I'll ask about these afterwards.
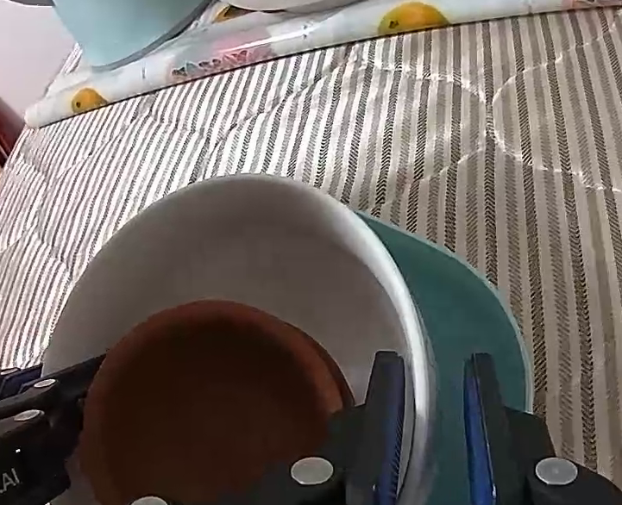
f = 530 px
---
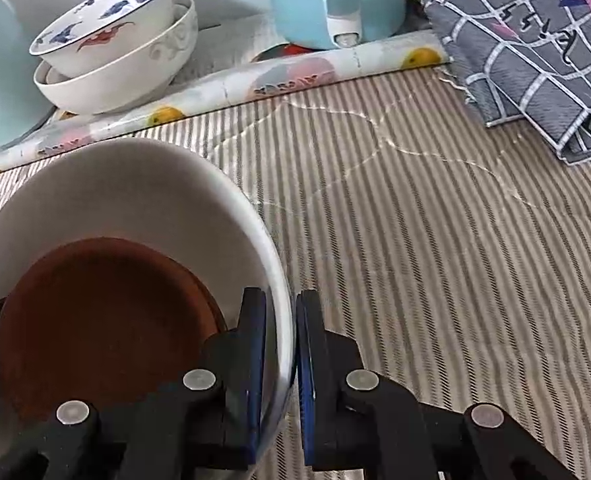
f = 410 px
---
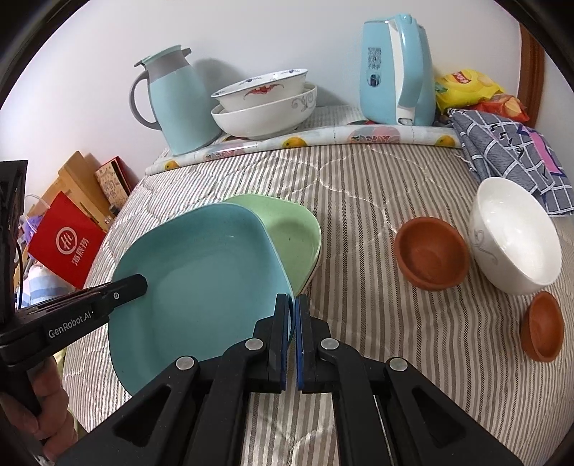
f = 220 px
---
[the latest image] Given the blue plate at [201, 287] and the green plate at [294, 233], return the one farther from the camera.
The green plate is the farther one.
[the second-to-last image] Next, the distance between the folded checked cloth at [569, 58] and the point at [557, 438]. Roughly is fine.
Approximately 0.30 m.
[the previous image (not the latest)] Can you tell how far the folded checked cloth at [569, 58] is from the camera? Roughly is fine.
Depth: 0.27 m.
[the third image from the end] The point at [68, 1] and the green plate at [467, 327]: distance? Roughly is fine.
0.38 m or so.
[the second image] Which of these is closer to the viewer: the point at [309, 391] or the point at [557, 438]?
The point at [309, 391] sits closer.
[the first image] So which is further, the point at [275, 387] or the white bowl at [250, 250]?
The farther one is the white bowl at [250, 250].
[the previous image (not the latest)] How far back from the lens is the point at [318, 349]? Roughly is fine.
Roughly 0.09 m from the viewpoint.
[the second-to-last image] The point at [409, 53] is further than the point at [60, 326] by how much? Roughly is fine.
Just about 0.22 m.
